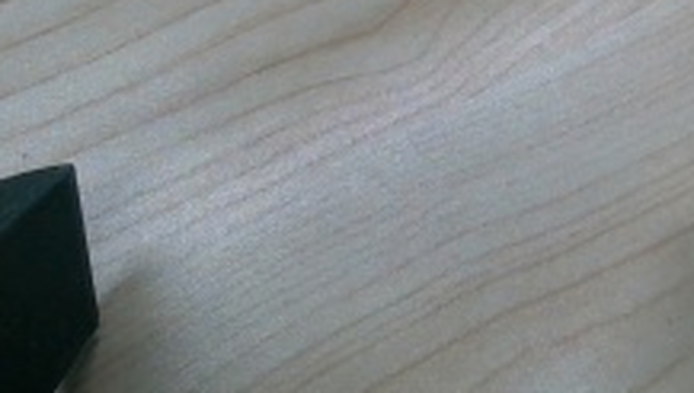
Given 9 centimeters, is the spot at pixel <270, 78> nearer the camera than that? (yes/no) -> no
Determine whether the spot at pixel <199, 305> is located at a distance greater than 5 centimeters from the camera. (yes/no) -> yes
Which is nearest the camera out of the spot at pixel <679, 362> and the spot at pixel <596, 62>? -> spot at pixel <679, 362>
